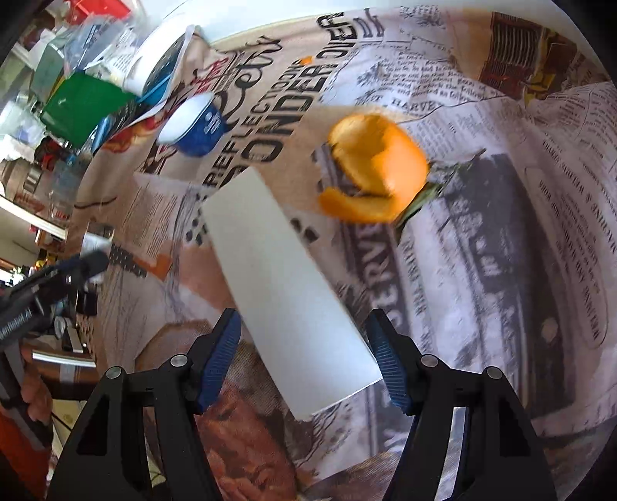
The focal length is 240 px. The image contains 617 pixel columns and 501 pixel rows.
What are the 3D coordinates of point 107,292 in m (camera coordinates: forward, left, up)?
(0.226, 0.249, -0.048)

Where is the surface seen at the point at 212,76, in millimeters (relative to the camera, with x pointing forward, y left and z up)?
(312, 158, 318)

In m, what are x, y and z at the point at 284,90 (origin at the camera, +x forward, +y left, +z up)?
(0.210, 0.018, 0.176)

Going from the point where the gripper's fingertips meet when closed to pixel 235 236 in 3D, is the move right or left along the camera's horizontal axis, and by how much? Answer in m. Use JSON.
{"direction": "left", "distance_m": 0.043}

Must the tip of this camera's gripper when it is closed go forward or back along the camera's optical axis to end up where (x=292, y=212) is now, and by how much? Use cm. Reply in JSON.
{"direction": "forward", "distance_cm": 2.8}

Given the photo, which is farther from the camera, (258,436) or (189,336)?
(189,336)

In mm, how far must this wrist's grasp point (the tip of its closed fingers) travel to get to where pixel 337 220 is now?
63

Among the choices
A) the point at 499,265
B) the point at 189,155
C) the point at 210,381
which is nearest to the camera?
the point at 210,381

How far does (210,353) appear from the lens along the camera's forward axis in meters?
0.080

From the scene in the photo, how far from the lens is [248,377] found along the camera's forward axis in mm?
133

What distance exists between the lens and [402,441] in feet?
0.296

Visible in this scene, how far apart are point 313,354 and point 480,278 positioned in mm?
99

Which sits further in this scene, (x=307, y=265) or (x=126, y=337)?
(x=126, y=337)

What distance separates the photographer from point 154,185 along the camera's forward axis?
24.4cm

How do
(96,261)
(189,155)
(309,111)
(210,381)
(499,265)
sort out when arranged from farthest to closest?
(189,155) → (309,111) → (96,261) → (499,265) → (210,381)

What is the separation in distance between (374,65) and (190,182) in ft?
0.749

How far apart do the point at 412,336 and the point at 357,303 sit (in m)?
0.035

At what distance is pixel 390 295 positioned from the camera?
0.392 ft

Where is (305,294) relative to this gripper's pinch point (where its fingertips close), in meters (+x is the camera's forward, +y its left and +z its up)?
(-0.006, -0.001, 0.016)

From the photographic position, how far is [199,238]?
0.600 feet

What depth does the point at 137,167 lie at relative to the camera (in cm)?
29.2

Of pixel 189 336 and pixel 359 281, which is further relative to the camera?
pixel 189 336

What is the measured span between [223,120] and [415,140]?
197mm

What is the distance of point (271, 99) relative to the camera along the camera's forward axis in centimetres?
21.2

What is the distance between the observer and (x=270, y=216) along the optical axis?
5.73 inches

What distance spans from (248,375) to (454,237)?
5.86 inches

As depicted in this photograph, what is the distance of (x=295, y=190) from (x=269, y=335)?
0.321 ft
